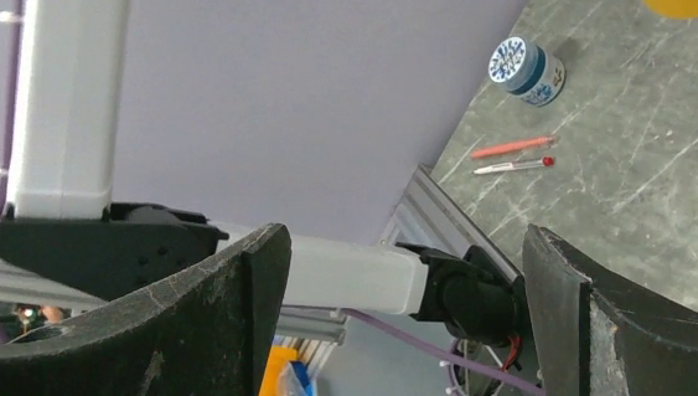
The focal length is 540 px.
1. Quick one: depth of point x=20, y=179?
It's about 35.5 centimetres away.
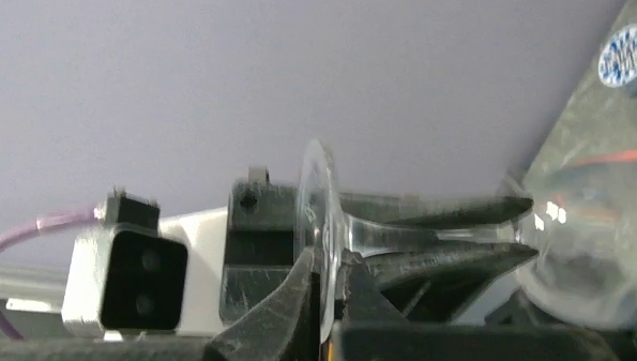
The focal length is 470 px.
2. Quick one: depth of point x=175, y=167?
It's about 59.3 centimetres away.
